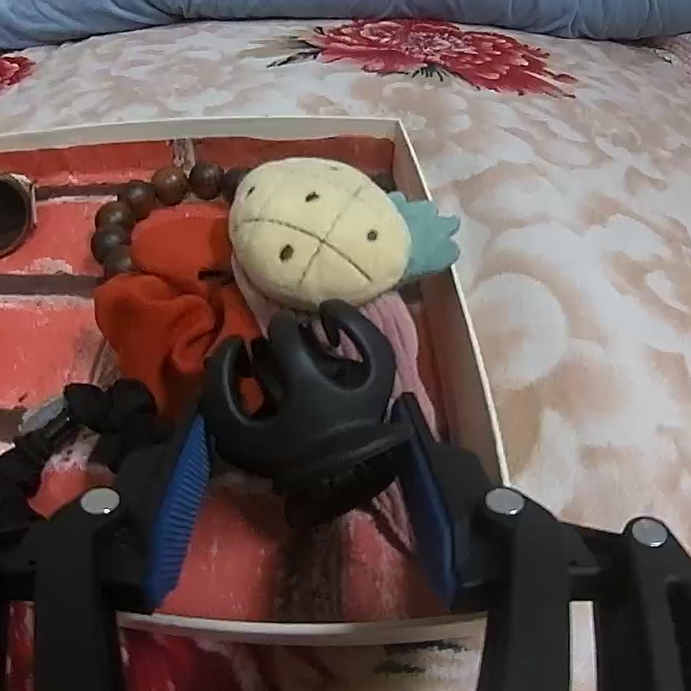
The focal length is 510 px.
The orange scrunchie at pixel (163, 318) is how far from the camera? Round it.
14cm
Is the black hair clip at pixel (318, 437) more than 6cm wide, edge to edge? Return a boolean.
false
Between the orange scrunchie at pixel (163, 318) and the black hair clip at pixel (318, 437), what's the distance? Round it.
6cm
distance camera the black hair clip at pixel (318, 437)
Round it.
11cm
